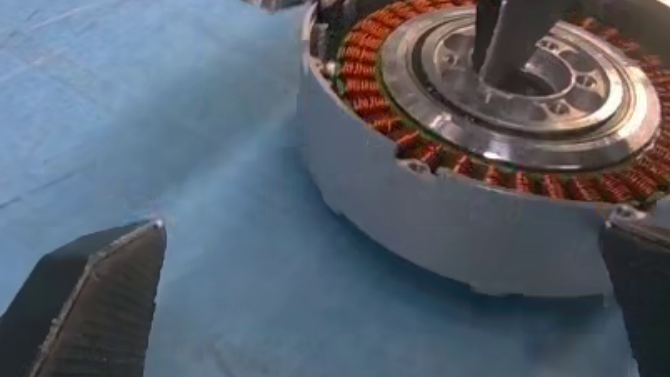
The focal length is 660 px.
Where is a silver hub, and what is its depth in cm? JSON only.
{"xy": [579, 109], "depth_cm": 12.5}
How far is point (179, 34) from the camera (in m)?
0.190
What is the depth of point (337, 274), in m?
0.133
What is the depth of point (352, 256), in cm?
13.7
